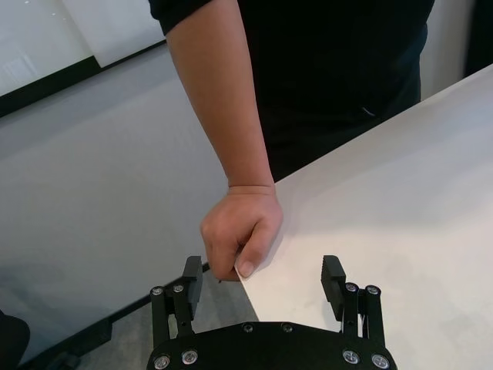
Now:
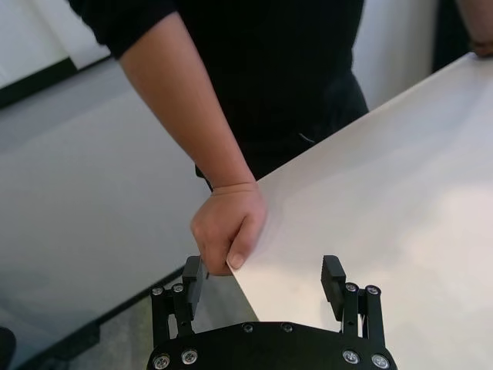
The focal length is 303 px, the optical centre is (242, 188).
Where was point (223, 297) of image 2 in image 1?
[235, 303]
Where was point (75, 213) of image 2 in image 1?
[92, 210]
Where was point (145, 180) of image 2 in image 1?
[163, 180]
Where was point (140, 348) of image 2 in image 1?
[150, 349]
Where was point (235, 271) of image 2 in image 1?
[243, 279]
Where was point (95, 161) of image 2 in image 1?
[114, 159]
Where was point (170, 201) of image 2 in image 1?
[186, 202]
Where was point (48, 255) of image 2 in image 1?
[65, 250]
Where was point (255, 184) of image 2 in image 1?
[272, 187]
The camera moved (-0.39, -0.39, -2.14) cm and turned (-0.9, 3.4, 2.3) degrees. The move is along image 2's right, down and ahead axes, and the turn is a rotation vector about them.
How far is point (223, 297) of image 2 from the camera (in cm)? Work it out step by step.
In image 1: (235, 303)
Lens distortion: small
Without the rotation = (235, 303) rotated by (0.9, -3.4, -2.3) degrees = (222, 298)
Disparity in x = 222 - 223 = -1 px, too small to triangulate
Depth by eye: about 130.2 cm
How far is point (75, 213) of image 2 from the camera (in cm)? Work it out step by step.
In image 1: (92, 210)
Lens distortion: small
Without the rotation = (92, 210) rotated by (0.9, -3.4, -2.3) degrees = (70, 212)
Disparity in x = 70 - 75 = -5 px, too small to triangulate
Depth by eye: about 120.7 cm
